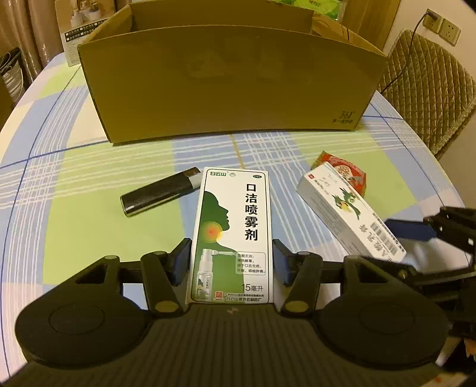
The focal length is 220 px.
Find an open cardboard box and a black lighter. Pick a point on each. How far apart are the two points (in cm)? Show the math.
Open cardboard box: at (225, 89), depth ≈ 20.0 cm
Black lighter: at (160, 193), depth ≈ 19.0 cm
Offset in the image plane ≈ 11.6 cm
Depth offset = 20.0 - 19.0 = 1.0 cm
Distance = sqrt(offset in the image plane^2 + depth offset^2) = sqrt(11.6^2 + 1.0^2) = 11.6 cm
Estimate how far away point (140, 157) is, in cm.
22.4
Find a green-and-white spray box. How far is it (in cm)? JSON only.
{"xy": [230, 232], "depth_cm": 14.1}
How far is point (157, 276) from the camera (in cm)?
7.8
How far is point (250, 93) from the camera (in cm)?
20.9
